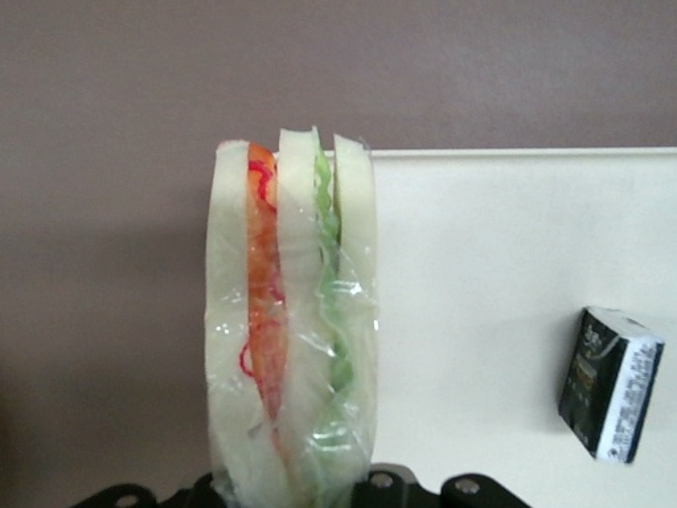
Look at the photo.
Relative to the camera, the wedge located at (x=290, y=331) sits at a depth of 0.103 metres.
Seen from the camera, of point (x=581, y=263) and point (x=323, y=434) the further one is point (x=581, y=263).
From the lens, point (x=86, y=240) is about 0.324 metres away.
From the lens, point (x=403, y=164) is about 0.303 metres away.
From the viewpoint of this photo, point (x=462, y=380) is 0.325 metres away.
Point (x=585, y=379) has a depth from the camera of 0.286 metres.
